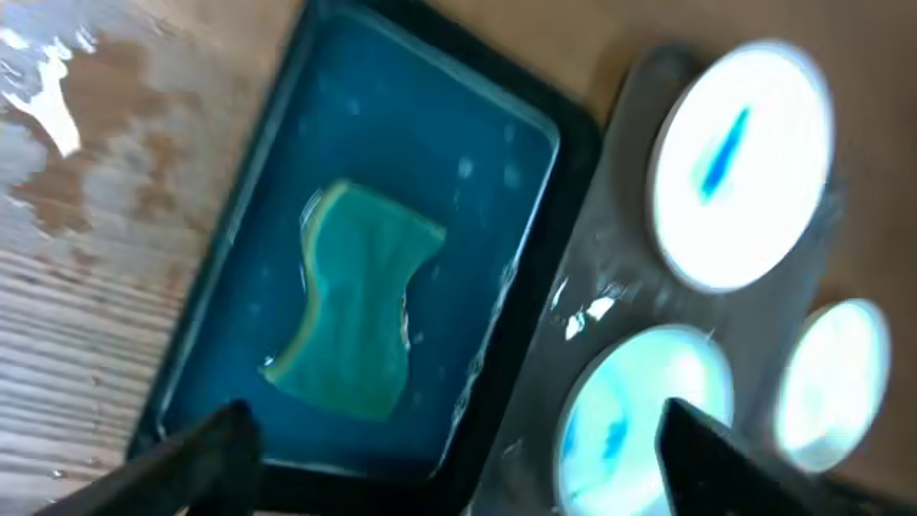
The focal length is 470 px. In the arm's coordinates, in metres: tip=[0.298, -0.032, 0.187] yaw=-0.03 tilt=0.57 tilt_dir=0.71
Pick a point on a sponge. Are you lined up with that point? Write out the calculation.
Sponge: pixel (351, 318)
Where the gripper would land: (321, 298)
Error right in the image ≈ 0.015 m
Error up in the image ≈ -0.013 m
Image right, in the arm's axes = (cos(yaw), sin(yaw)) = (cos(-0.03), sin(-0.03)) = (1.000, -0.030)
Image up, in the arm's axes = (-sin(yaw), cos(yaw)) = (0.030, 1.000)
Move = error right × image right + error up × image up = 0.015 × (1.000, -0.030) + (-0.013) × (0.030, 1.000) = (0.015, -0.013) m
New position = tip + move = (0.298, -0.032) + (0.015, -0.013) = (0.313, -0.045) m
Length of the move = √(0.015² + (-0.013)²) = 0.01985 m
Lined up (within 0.02 m)? 0.01985 < 0.02, so yes
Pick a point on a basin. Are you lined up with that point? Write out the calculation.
Basin: pixel (480, 194)
Where the gripper would land: (321, 298)
Error right in the image ≈ 0.103 m
Error up in the image ≈ 0.058 m
Image right, in the arm's axes = (cos(yaw), sin(yaw)) = (cos(-0.03), sin(-0.03)) = (1.000, -0.030)
Image up, in the arm's axes = (-sin(yaw), cos(yaw)) = (0.030, 1.000)
Move = error right × image right + error up × image up = 0.103 × (1.000, -0.030) + 0.058 × (0.030, 1.000) = (0.105, 0.055) m
New position = tip + move = (0.298, -0.032) + (0.105, 0.055) = (0.403, 0.023) m
Length of the move = √(0.105² + 0.055²) = 0.119 m
Lined up (within 0.02 m)? 0.119 ≥ 0.02, so no
